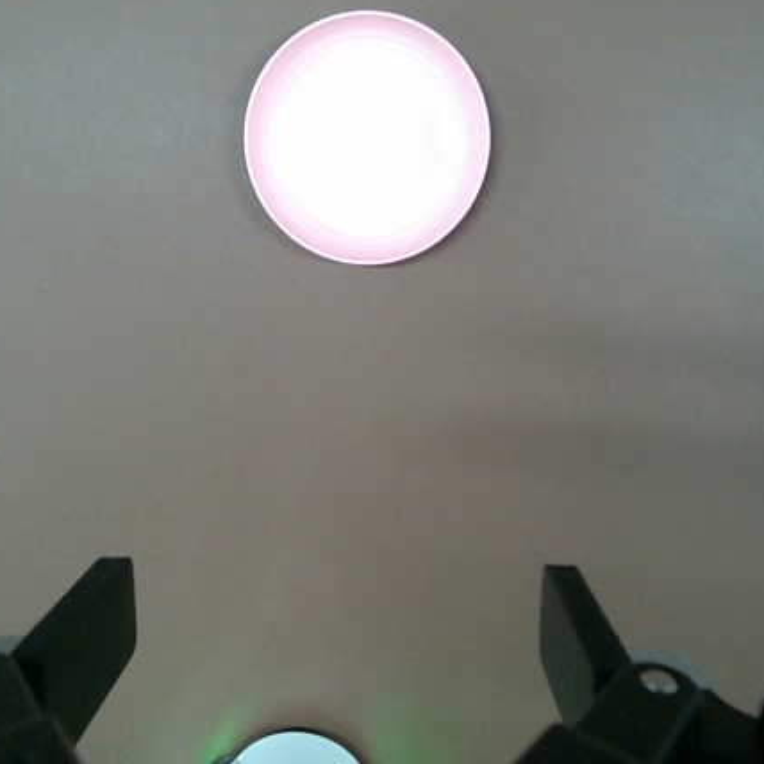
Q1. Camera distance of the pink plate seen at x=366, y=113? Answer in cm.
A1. Approximately 56.5 centimetres.

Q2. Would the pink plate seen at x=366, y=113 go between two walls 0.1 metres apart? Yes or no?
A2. No

